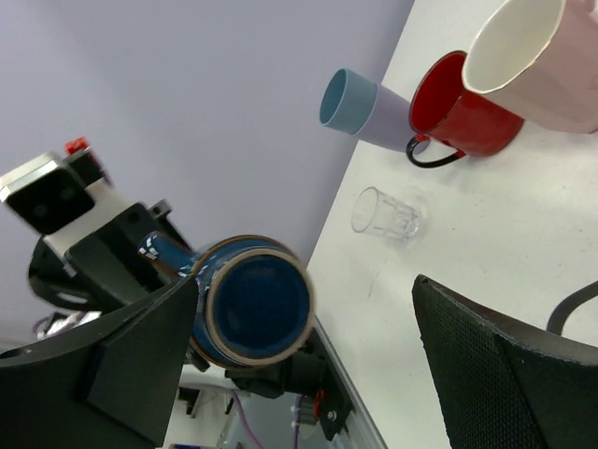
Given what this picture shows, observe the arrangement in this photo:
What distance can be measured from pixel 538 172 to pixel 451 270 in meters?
0.132

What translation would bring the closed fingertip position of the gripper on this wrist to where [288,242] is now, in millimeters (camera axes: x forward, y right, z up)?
(669, -39, -10)

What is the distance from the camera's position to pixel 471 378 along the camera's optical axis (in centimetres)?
9.5

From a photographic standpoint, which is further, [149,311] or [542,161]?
[542,161]

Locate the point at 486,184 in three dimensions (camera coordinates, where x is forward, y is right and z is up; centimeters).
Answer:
(39.5, 19.5, 4.9)

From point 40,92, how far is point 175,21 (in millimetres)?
259

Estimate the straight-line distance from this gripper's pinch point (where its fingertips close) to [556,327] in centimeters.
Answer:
13.0

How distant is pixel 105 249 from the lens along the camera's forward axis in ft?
0.763

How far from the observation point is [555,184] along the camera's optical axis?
321mm

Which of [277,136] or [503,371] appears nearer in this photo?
[503,371]

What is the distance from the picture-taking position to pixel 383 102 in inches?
18.47

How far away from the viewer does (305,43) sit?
2.304 feet

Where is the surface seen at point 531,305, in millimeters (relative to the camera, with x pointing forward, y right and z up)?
(309, 191, -64)

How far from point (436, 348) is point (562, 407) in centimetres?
5.9

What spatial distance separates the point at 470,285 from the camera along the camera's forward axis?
1.236 feet

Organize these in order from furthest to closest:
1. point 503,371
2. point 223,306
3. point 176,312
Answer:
point 223,306, point 176,312, point 503,371

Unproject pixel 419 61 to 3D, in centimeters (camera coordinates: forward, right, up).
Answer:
(60.7, 18.7, 28.1)

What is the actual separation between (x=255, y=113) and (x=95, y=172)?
0.505m

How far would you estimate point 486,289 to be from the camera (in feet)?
1.171

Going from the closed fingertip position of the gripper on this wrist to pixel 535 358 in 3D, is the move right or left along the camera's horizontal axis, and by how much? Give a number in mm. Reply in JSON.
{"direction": "right", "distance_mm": 44}

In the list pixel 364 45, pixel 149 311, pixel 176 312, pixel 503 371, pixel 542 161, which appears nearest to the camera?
pixel 503 371

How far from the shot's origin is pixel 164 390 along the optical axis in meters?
0.114

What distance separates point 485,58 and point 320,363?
461 millimetres

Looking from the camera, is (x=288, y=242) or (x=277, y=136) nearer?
(x=277, y=136)

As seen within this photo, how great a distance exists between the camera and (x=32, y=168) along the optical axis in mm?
225

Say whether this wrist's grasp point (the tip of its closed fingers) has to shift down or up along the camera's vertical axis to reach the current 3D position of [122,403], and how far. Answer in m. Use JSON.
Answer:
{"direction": "down", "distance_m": 0.024}

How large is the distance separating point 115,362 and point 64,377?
0.018 m
